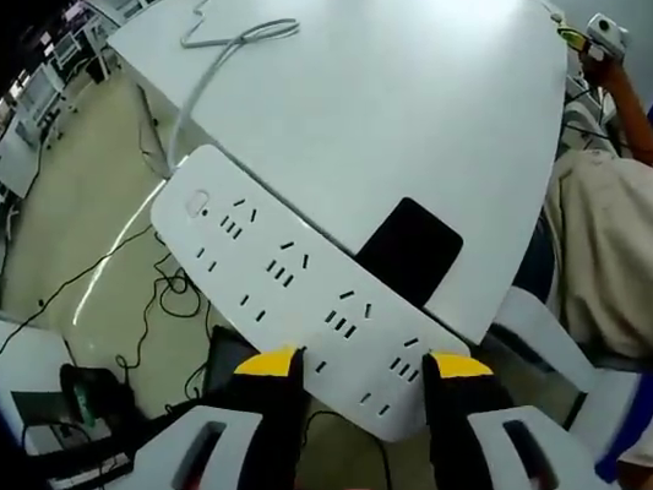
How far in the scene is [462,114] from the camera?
0.590 feet

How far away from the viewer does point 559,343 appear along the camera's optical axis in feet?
0.657

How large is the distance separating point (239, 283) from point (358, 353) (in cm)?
7.4

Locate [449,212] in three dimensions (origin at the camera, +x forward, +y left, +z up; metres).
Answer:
(0.154, -0.080, 0.021)

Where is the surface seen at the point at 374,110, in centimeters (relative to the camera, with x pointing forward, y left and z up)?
(18.1, -3.6, 10.6)

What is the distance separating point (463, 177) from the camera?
0.529ft

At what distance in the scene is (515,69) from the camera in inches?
8.29

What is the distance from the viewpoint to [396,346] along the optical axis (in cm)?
12.2

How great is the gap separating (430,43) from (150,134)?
0.928 m

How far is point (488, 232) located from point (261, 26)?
0.349 meters

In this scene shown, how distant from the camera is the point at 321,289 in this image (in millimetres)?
132

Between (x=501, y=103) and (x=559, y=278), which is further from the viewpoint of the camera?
(x=559, y=278)

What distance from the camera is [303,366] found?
119mm

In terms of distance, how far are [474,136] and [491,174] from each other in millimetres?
38

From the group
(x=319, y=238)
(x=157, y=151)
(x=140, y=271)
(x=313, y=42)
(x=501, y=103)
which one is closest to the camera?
(x=319, y=238)

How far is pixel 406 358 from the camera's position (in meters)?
0.120

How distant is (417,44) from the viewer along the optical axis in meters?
0.217

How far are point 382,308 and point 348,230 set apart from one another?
2.02 inches

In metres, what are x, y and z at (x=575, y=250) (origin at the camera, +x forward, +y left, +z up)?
(0.234, -0.346, -0.013)

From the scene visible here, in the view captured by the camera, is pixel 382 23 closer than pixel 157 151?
Yes

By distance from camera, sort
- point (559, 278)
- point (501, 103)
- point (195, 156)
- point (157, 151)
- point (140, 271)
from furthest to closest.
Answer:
point (140, 271) → point (157, 151) → point (559, 278) → point (501, 103) → point (195, 156)

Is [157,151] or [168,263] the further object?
[168,263]

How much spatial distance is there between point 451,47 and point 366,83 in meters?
0.156
